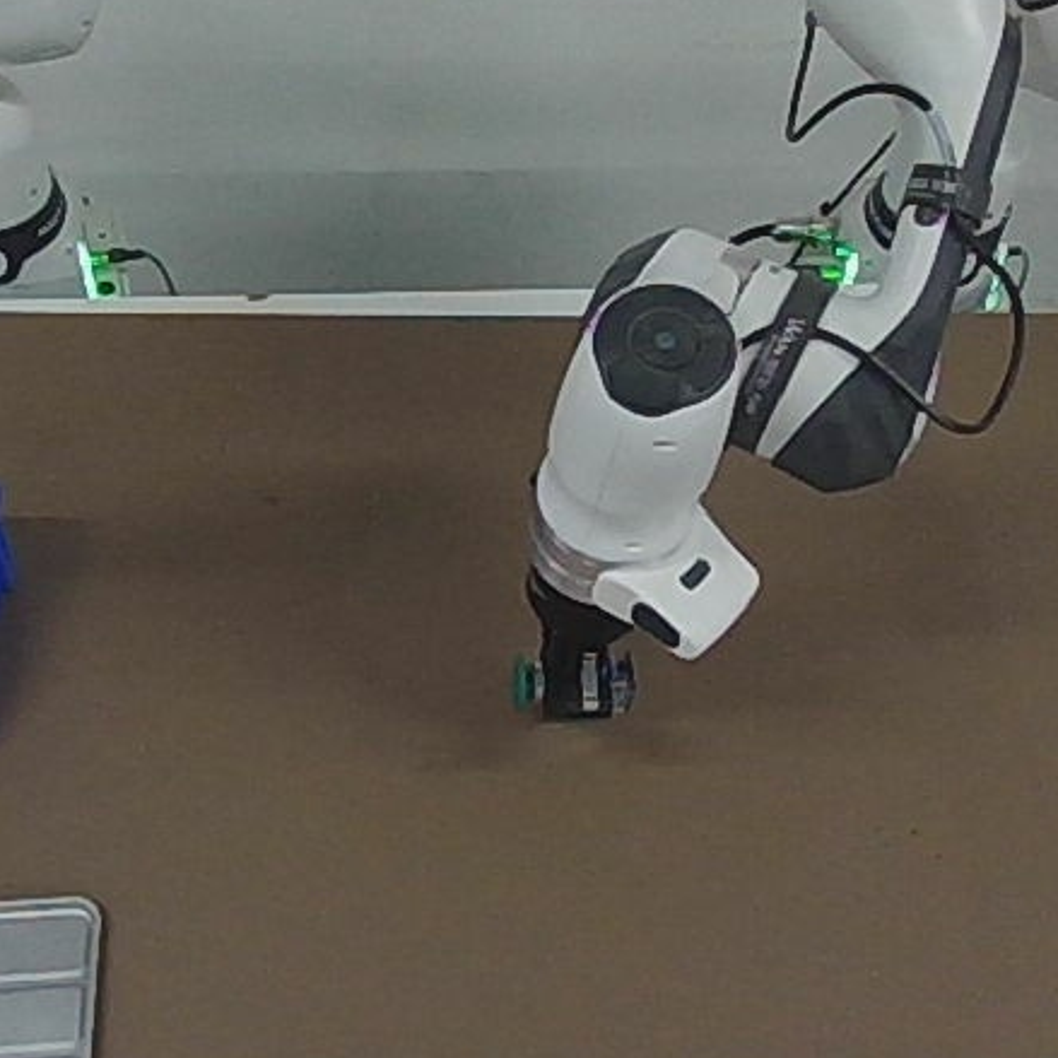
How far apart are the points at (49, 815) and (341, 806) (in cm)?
19.0
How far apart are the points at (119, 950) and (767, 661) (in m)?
0.480
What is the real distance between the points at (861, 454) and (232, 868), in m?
0.469
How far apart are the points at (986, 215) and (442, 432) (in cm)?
50.8
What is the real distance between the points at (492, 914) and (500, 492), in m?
0.345
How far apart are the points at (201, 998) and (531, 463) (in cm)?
47.9
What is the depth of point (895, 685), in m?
1.039
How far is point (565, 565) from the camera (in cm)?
80.4
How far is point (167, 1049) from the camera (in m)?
0.881
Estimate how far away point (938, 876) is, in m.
0.955
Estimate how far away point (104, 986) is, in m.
0.900
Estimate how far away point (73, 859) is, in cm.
95.1
